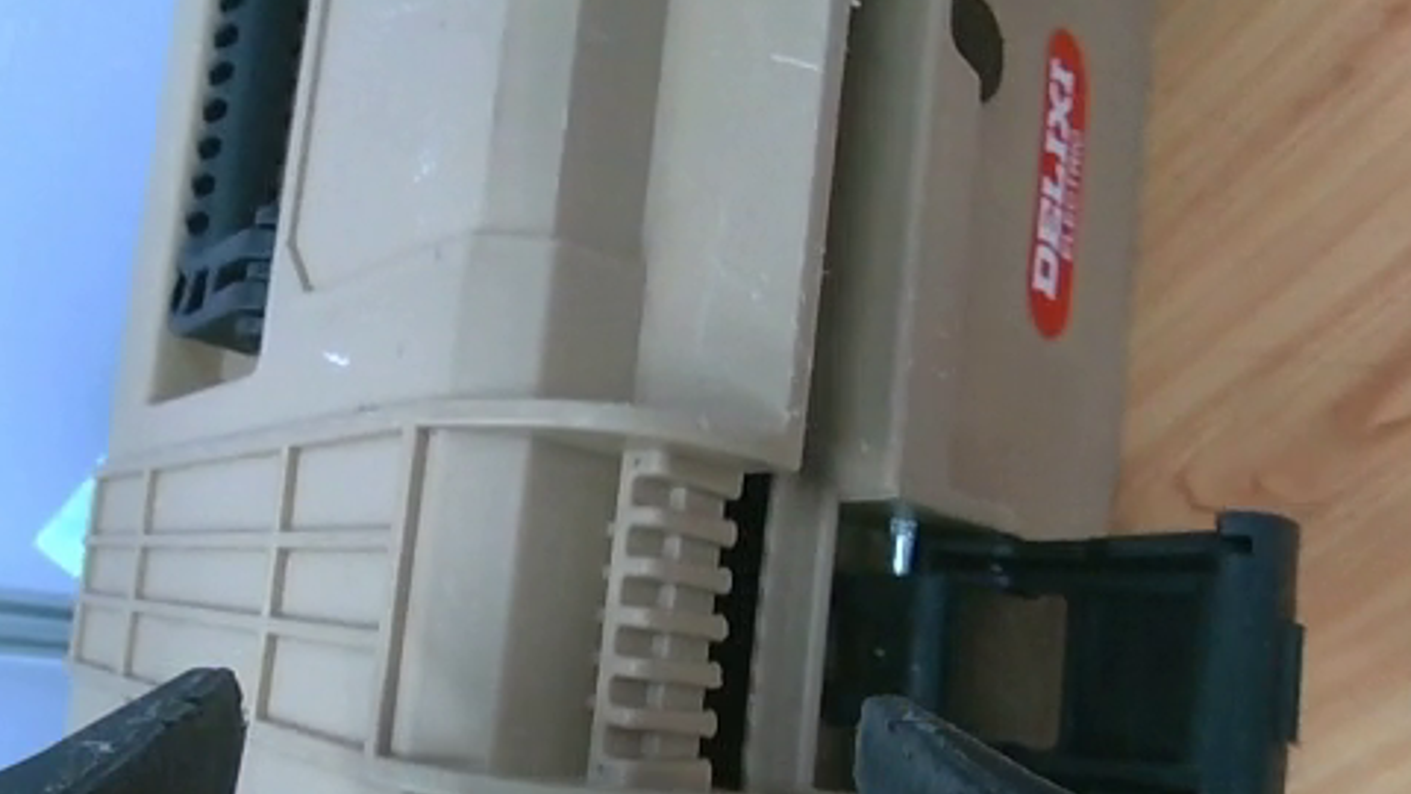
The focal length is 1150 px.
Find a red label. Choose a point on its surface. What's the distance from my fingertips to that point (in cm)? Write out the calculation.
Where the fingertips would meet: at (543, 706), depth: about 14.9 cm
Red label: at (1065, 83), depth: about 29.5 cm
Ahead = object depth - fingertip depth = 29.5 - 14.9 = 14.6 cm
Right of the fingertips: about 13.4 cm
Down from the fingertips: about -14.3 cm
Straight-line distance = sqrt(ahead^2 + right^2 + down^2) = sqrt(14.6^2 + 13.4^2 + (-14.3)^2) = 24.4 cm
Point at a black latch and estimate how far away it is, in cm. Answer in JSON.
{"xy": [1162, 657], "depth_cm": 18.2}
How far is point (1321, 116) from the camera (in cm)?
30.5
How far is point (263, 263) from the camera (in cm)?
27.5
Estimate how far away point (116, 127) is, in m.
0.513
